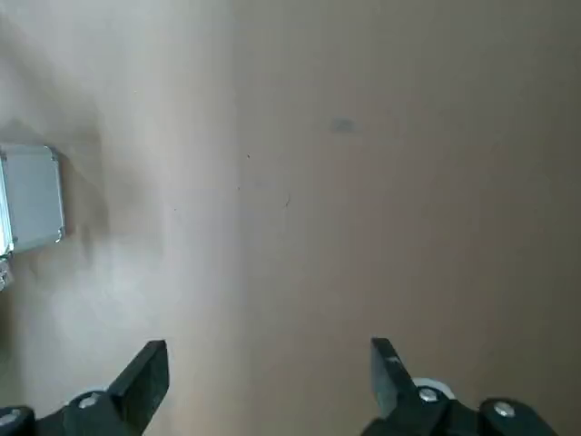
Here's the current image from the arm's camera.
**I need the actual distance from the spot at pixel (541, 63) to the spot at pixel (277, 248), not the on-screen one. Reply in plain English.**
About 501 mm.

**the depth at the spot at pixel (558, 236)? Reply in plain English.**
I'd estimate 568 mm.

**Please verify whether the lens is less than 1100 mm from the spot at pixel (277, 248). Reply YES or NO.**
YES

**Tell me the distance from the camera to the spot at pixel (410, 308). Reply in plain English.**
Close to 599 mm.

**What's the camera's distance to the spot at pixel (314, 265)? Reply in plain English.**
That's 597 mm.

